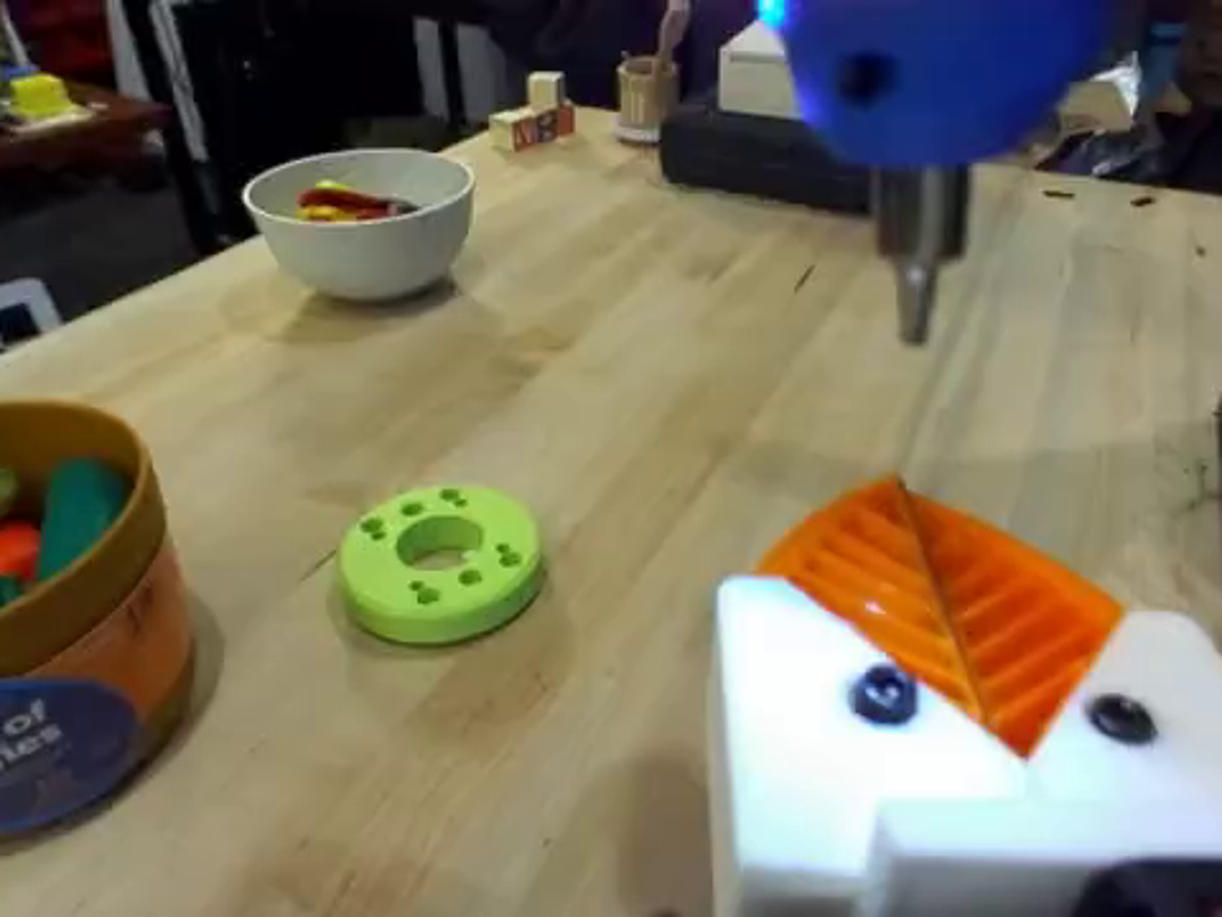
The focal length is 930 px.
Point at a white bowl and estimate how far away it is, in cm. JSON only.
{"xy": [380, 258], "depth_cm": 59.4}
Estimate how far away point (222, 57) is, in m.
2.15
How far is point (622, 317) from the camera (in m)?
0.63
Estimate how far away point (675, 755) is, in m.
0.34
